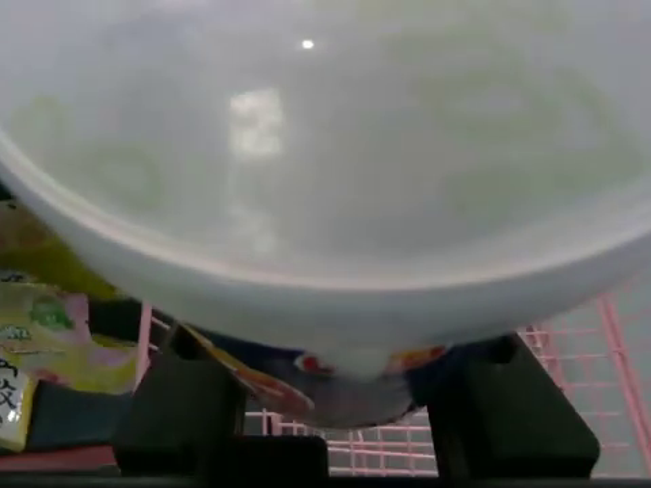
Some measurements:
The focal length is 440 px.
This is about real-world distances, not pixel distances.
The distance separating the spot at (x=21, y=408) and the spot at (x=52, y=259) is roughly 0.203 meters.
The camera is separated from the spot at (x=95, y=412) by 0.491 meters.
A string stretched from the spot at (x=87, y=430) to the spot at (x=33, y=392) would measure 0.083 meters.
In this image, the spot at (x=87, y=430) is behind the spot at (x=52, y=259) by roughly 0.067 meters.
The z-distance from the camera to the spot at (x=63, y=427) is 0.486 meters.
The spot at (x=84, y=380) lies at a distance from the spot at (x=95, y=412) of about 0.070 meters.
